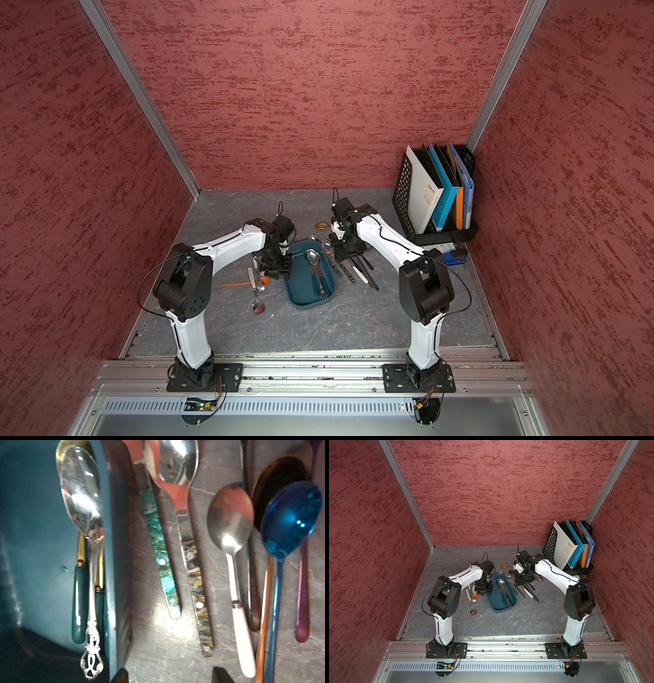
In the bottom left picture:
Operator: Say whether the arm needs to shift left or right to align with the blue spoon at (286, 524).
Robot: right
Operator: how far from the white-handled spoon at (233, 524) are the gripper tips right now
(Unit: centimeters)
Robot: 11.3
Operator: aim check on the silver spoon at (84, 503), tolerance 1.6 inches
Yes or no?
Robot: no
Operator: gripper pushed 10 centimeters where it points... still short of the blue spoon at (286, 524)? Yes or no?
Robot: no
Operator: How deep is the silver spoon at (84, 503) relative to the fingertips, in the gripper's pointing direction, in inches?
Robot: 3.7
